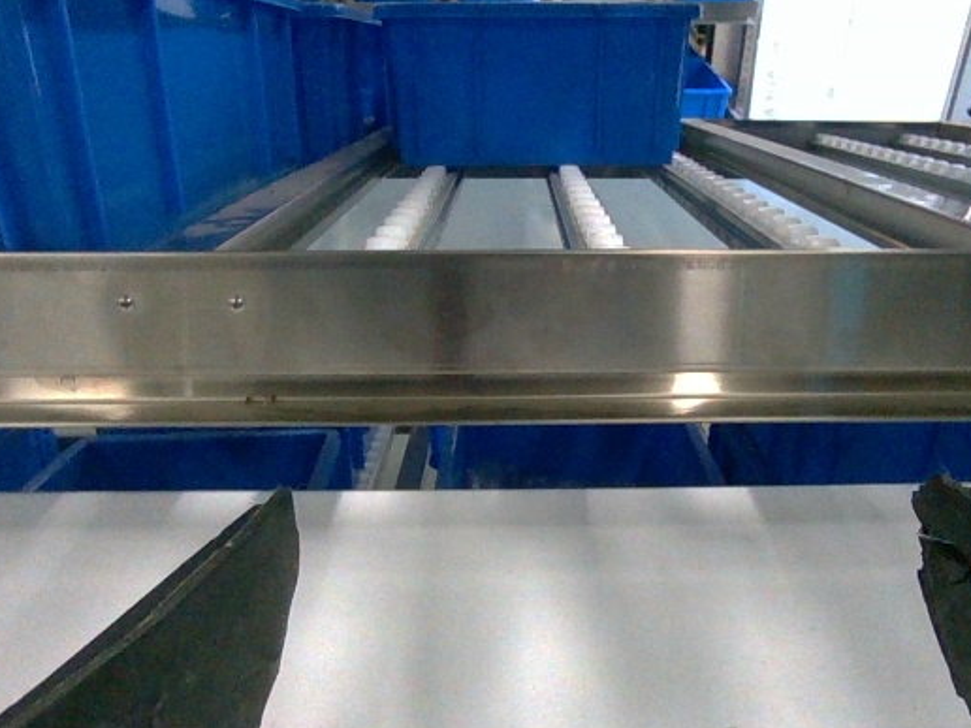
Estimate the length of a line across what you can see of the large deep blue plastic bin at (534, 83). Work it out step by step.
Real size: about 31.8 cm
Edge pixels: (391, 84), (678, 82)
Size in pixels = sqrt((678 - 391)^2 + (84 - 82)^2) = 287 px
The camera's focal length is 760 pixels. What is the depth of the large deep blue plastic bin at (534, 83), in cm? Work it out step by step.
Distance from the camera = focal length * real size / size in pixels = 760 * 31.8 / 287 = 84.2 cm
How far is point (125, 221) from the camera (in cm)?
44.0
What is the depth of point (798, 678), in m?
0.374
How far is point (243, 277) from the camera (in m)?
0.376
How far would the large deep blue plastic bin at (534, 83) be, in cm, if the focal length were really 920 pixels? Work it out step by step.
Distance from the camera = focal length * real size / size in pixels = 920 * 31.8 / 287 = 101.9 cm
